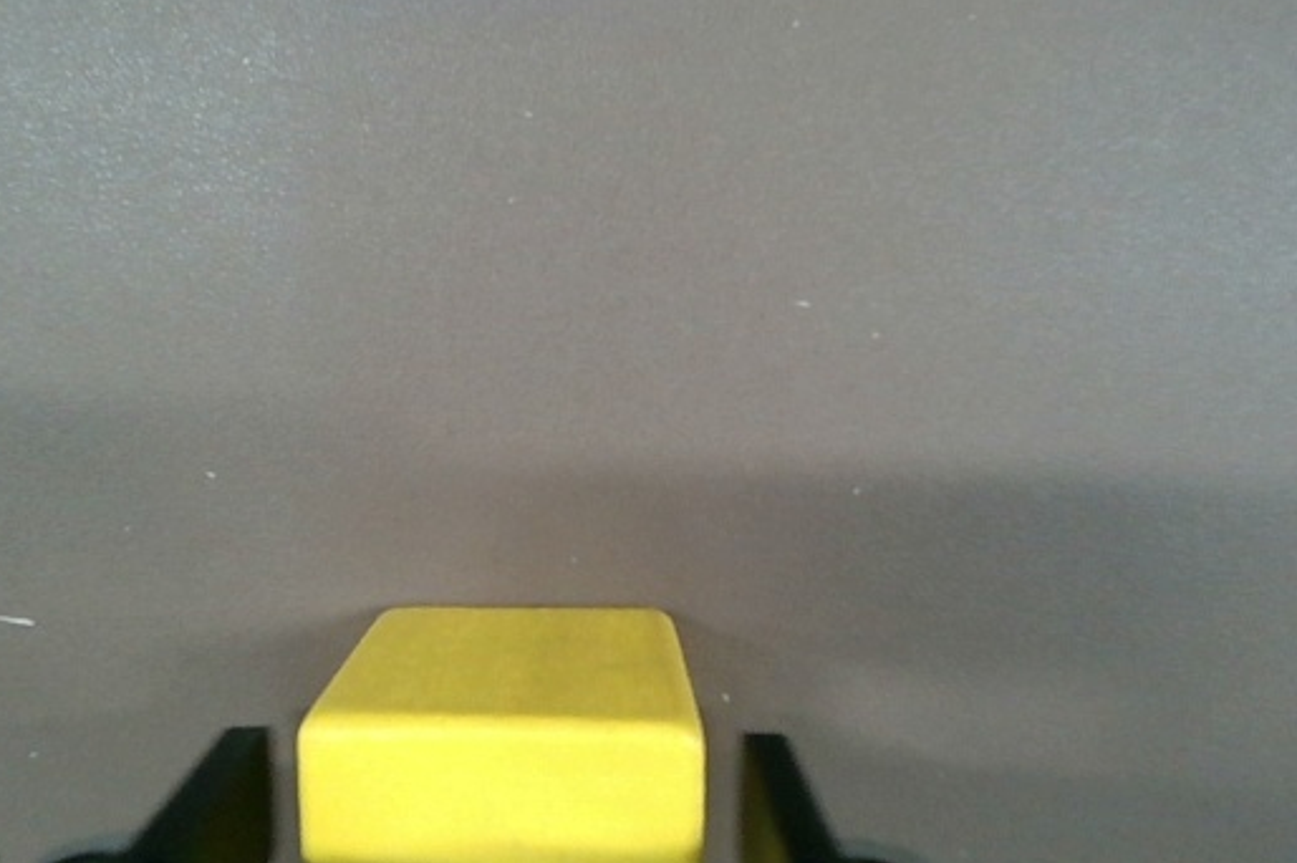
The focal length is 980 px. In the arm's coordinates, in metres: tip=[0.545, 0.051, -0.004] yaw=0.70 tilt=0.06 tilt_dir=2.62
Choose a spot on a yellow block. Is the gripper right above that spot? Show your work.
Yellow block: at (503, 755)
Spot straight below the gripper: (514, 773)
Offset right in the picture ≈ 0.002 m
Offset up in the picture ≈ 0.021 m
Picture right, in the arm's axes = (cos(yaw), sin(yaw)) = (cos(0.70), sin(0.70)) = (0.765, 0.644)
Picture up, in the arm's axes = (-sin(yaw), cos(yaw)) = (-0.644, 0.765)
Move = offset right * picture right + offset up * picture up = 0.002 * (0.765, 0.644) + 0.021 * (-0.644, 0.765) = (-0.012, 0.017) m
Target = tip + move = (0.545, 0.051) + (-0.012, 0.017) = (0.533, 0.068) m
Length of the move = sqrt((-0.012)^2 + 0.017^2) = 0.021 m
Lined up (within 0.02 m)? 0.021 >= 0.02, so no
